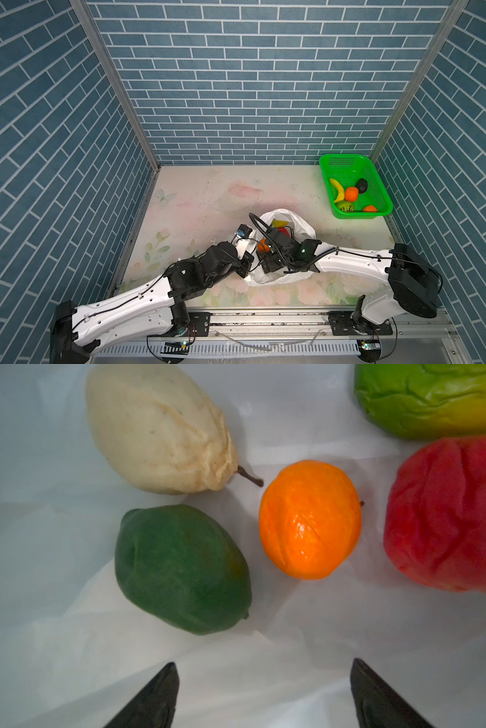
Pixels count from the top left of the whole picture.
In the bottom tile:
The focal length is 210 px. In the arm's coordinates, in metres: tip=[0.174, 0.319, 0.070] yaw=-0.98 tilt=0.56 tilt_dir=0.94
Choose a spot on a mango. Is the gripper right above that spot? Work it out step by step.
Mango: pixel (452, 397)
Where the gripper would land: (274, 631)
Error right in the image ≈ 0.094 m
Error up in the image ≈ 0.122 m
Image right, in the arm's axes = (cos(yaw), sin(yaw)) = (cos(-0.98), sin(-0.98)) = (0.557, -0.830)
Image up, in the arm's axes = (-sin(yaw), cos(yaw)) = (0.830, 0.557)
Move = error right × image right + error up × image up = 0.094 × (0.557, -0.830) + 0.122 × (0.830, 0.557) = (0.154, -0.010) m
New position = tip + move = (0.174, 0.319) + (0.154, -0.010) = (0.328, 0.309) m
Length of the move = √(0.154² + (-0.010)²) = 0.154 m
Lined up (within 0.02 m)? 0.154 ≥ 0.02, so no
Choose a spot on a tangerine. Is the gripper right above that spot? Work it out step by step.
Tangerine: pixel (309, 520)
Where the gripper would land: (274, 631)
Error right in the image ≈ 0.024 m
Error up in the image ≈ 0.065 m
Image right, in the arm's axes = (cos(yaw), sin(yaw)) = (cos(-0.98), sin(-0.98)) = (0.557, -0.830)
Image up, in the arm's axes = (-sin(yaw), cos(yaw)) = (0.830, 0.557)
Move = error right × image right + error up × image up = 0.024 × (0.557, -0.830) + 0.065 × (0.830, 0.557) = (0.067, 0.016) m
New position = tip + move = (0.174, 0.319) + (0.067, 0.016) = (0.241, 0.335) m
Length of the move = √(0.067² + 0.016²) = 0.069 m
Lined up (within 0.02 m)? 0.069 ≥ 0.02, so no
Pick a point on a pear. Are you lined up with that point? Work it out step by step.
Pear: pixel (160, 428)
Where the gripper would land: (274, 631)
Error right in the image ≈ -0.050 m
Error up in the image ≈ 0.111 m
Image right, in the arm's axes = (cos(yaw), sin(yaw)) = (cos(-0.98), sin(-0.98)) = (0.557, -0.830)
Image up, in the arm's axes = (-sin(yaw), cos(yaw)) = (0.830, 0.557)
Move = error right × image right + error up × image up = -0.050 × (0.557, -0.830) + 0.111 × (0.830, 0.557) = (0.064, 0.103) m
New position = tip + move = (0.174, 0.319) + (0.064, 0.103) = (0.238, 0.422) m
Length of the move = √(0.064² + 0.103²) = 0.121 m
Lined up (within 0.02 m)? 0.121 ≥ 0.02, so no
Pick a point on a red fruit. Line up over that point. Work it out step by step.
Red fruit: pixel (471, 514)
Where the gripper would land: (274, 631)
Error right in the image ≈ 0.088 m
Error up in the image ≈ 0.064 m
Image right, in the arm's axes = (cos(yaw), sin(yaw)) = (cos(-0.98), sin(-0.98)) = (0.557, -0.830)
Image up, in the arm's axes = (-sin(yaw), cos(yaw)) = (0.830, 0.557)
Move = error right × image right + error up × image up = 0.088 × (0.557, -0.830) + 0.064 × (0.830, 0.557) = (0.102, -0.037) m
New position = tip + move = (0.174, 0.319) + (0.102, -0.037) = (0.276, 0.282) m
Length of the move = √(0.102² + (-0.037)²) = 0.109 m
Lined up before moving (within 0.02 m)? 0.109 ≥ 0.02, so no
